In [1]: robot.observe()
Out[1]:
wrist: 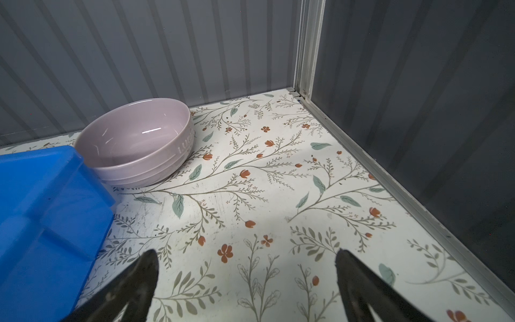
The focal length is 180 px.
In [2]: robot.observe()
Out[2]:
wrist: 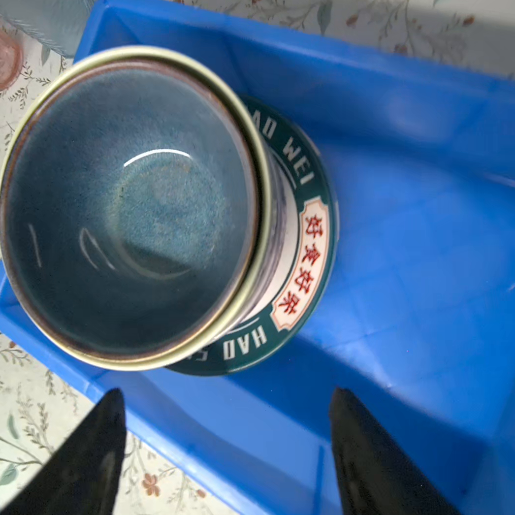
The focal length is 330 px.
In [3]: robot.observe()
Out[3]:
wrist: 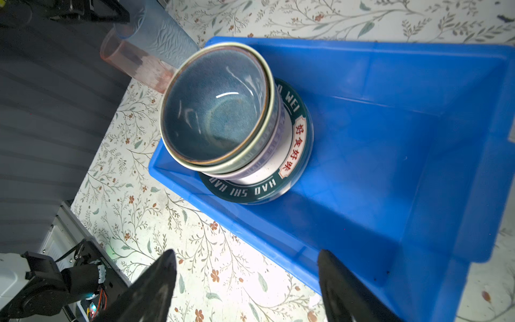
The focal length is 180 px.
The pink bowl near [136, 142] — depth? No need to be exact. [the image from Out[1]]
335mm
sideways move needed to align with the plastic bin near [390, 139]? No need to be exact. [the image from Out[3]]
195mm to the right
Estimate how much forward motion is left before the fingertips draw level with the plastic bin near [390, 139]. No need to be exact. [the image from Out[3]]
164mm
